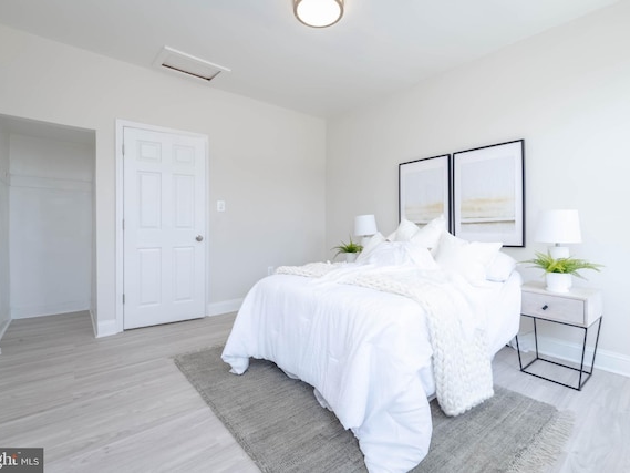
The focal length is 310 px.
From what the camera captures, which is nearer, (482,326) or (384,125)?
(482,326)

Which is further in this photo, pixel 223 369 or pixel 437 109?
pixel 437 109

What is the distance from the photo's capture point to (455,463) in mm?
1333

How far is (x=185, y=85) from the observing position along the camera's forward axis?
11.5 feet

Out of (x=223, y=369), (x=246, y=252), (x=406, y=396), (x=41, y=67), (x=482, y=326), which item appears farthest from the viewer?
(x=246, y=252)

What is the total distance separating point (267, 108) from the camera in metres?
4.12

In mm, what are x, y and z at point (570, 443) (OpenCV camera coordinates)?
(1213, 981, 1447)

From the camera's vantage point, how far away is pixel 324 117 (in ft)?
15.3

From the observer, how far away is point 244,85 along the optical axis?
11.8ft

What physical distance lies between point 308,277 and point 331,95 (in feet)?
8.53

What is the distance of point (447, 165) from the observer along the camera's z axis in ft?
10.3

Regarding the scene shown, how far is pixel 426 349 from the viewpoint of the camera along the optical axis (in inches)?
58.1

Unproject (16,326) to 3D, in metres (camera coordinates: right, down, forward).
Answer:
(-3.13, 0.94, 3.32)

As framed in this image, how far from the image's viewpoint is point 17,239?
12.0 feet

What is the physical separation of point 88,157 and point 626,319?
226 inches

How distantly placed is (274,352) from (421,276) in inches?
44.0

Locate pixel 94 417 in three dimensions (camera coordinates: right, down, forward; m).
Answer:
(-1.20, 0.99, 1.72)

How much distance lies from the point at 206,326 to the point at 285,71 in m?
2.82

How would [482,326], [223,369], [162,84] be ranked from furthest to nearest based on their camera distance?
1. [162,84]
2. [223,369]
3. [482,326]

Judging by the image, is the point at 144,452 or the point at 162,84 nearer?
the point at 144,452

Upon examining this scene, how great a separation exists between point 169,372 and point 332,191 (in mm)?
3170

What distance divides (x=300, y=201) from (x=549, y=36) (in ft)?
10.2

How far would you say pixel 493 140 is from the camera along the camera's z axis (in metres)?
2.84
